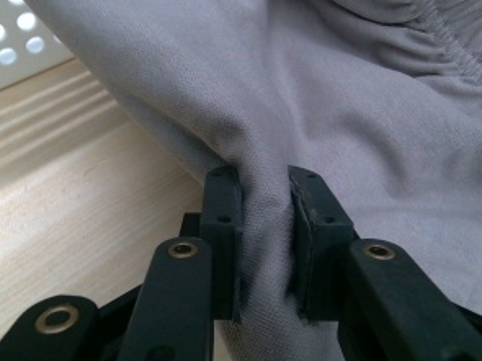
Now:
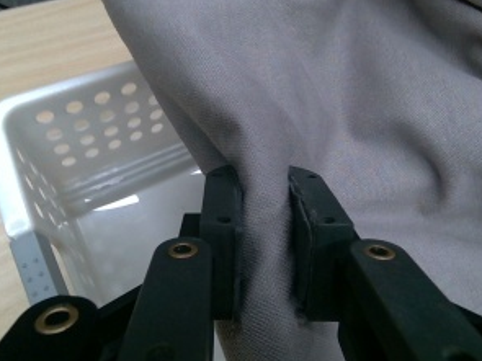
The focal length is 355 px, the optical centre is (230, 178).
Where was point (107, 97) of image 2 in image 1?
out of view
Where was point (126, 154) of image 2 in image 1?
out of view
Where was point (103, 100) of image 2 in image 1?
out of view
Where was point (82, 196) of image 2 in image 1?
out of view
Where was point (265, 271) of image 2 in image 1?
moved
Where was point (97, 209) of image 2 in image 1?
out of view
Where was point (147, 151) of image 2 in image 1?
out of view
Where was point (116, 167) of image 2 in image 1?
out of view
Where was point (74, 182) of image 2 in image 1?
out of view
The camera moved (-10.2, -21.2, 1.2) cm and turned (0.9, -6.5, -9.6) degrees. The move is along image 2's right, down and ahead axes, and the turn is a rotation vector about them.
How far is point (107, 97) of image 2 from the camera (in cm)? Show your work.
Match in image 1: out of view, so can't triangulate
Depth ≈ 18.5 cm
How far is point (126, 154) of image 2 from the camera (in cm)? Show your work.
Match in image 1: out of view, so can't triangulate
Depth ≈ 23.6 cm
